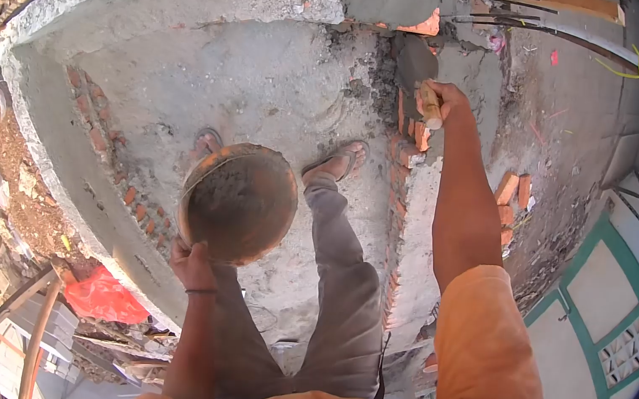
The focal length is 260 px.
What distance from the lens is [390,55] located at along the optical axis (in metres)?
0.651

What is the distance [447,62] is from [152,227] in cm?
103.1

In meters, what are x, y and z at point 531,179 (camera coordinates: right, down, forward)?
(1.098, -0.076, 0.998)

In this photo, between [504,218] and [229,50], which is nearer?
[229,50]

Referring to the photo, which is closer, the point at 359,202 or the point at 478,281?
the point at 478,281

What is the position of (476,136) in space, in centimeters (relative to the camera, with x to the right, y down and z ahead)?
(25.1, -9.5, 34.7)

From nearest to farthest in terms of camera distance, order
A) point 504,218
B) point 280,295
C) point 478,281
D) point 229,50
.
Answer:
point 478,281, point 229,50, point 504,218, point 280,295

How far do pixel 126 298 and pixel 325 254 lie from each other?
2.174 feet

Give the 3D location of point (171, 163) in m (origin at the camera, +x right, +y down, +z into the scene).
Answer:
(-0.527, -0.124, 0.811)

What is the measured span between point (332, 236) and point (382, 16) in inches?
21.55

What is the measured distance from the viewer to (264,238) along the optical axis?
577 millimetres

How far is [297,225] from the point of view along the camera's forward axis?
1.011m

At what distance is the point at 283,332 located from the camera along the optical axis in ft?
5.182

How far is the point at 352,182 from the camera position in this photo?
3.069ft

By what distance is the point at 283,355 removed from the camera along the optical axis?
1735 millimetres

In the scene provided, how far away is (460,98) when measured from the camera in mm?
385

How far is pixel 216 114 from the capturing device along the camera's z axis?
2.401 ft

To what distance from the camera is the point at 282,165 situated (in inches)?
20.05

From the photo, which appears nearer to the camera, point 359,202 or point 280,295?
point 359,202

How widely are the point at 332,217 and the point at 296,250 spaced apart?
0.448 m

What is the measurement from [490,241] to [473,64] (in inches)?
19.34

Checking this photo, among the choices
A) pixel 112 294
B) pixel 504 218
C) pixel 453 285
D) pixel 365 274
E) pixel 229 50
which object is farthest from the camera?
pixel 504 218

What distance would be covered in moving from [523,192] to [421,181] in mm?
769
